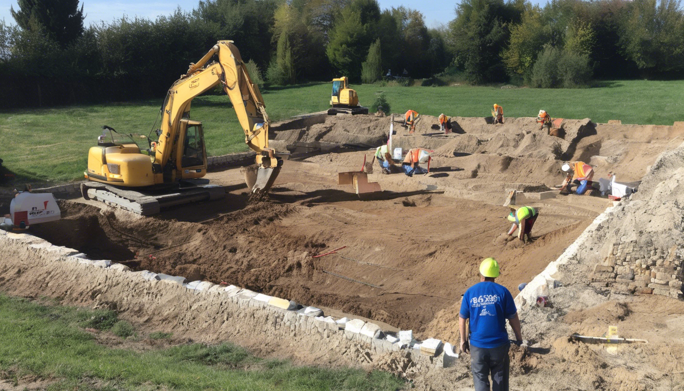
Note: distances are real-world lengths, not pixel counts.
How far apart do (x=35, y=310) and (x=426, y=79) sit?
4941 cm

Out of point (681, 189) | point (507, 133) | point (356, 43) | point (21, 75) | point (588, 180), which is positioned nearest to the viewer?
point (681, 189)

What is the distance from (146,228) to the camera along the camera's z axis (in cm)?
1191

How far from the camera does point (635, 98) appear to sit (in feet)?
108

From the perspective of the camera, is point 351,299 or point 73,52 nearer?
point 351,299

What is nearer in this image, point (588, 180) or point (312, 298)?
point (312, 298)

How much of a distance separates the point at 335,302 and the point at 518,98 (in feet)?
107

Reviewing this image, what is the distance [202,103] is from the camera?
35.2m

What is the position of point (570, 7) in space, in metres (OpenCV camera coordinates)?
(22.22, -18.22, 49.25)

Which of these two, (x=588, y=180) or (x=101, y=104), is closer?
(x=588, y=180)

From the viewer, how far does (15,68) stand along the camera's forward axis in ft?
104

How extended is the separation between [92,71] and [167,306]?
109ft

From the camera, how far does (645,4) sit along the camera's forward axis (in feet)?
147

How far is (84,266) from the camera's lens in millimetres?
8578

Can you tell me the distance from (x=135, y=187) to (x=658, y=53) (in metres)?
46.1

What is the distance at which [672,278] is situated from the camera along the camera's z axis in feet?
22.5

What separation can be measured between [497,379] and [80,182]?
605 inches

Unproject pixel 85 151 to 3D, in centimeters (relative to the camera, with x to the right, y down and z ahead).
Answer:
(-1022, -174, 2022)

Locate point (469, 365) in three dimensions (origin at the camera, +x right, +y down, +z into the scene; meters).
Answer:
(1.36, 1.81, 5.39)

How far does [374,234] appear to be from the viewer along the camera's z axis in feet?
35.9

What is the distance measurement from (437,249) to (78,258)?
6567 mm

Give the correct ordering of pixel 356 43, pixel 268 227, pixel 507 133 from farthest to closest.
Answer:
pixel 356 43
pixel 507 133
pixel 268 227

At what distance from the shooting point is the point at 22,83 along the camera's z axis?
32.2 metres
